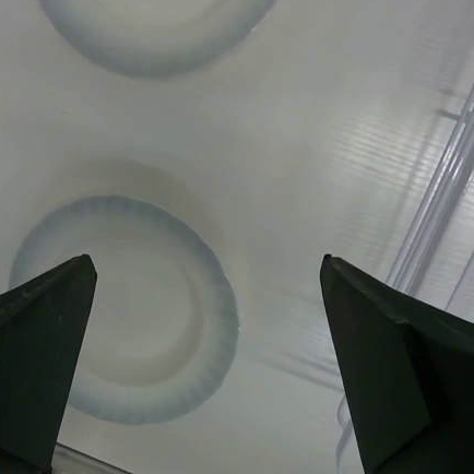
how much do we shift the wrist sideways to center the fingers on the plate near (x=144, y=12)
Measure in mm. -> Left 49 millimeters.
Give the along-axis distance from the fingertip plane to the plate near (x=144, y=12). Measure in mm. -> 228 millimeters.
